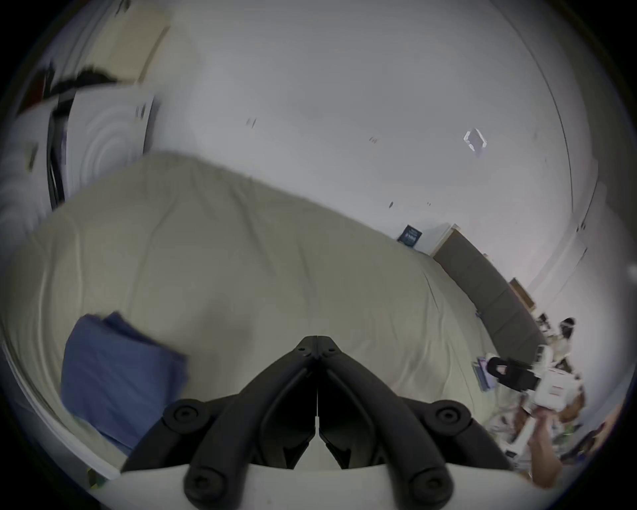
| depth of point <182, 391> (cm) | 19.3 |
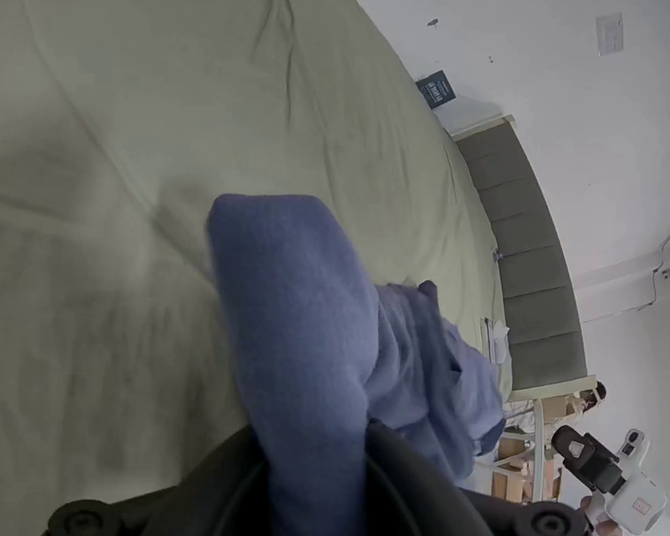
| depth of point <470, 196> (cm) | 99.2 |
